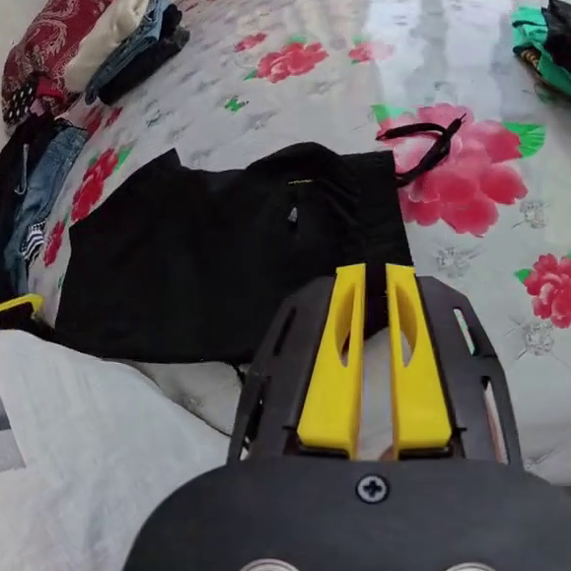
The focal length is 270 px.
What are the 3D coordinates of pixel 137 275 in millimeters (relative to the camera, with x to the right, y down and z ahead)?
(-209, -12, 369)

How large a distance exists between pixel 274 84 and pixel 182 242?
0.291 m

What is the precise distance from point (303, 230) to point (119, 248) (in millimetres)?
301

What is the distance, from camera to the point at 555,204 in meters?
0.185

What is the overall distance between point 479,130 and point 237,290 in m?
0.336

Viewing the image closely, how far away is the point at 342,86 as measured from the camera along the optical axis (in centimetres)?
33.2

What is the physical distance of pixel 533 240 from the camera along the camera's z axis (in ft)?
0.633

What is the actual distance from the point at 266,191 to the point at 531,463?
15.31 inches

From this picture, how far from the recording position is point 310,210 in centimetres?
26.9

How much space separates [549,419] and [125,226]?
0.579 m

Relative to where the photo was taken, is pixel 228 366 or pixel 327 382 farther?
pixel 228 366

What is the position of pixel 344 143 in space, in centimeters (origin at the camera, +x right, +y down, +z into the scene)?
(6.5, -17.3, 30.5)

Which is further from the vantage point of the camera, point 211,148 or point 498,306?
point 211,148

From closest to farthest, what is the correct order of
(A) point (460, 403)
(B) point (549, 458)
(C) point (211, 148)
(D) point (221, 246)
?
(A) point (460, 403) → (B) point (549, 458) → (D) point (221, 246) → (C) point (211, 148)

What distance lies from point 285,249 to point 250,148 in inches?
7.14

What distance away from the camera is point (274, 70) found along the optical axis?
1.310 feet

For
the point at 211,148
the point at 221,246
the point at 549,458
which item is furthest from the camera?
the point at 211,148

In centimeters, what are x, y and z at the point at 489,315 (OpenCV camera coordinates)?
(18.1, 2.9, 20.0)

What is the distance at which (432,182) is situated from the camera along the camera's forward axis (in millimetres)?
250

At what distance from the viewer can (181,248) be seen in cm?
34.0

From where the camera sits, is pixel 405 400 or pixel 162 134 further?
pixel 162 134

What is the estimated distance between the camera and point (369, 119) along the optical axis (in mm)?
300

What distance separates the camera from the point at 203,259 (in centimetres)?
32.1
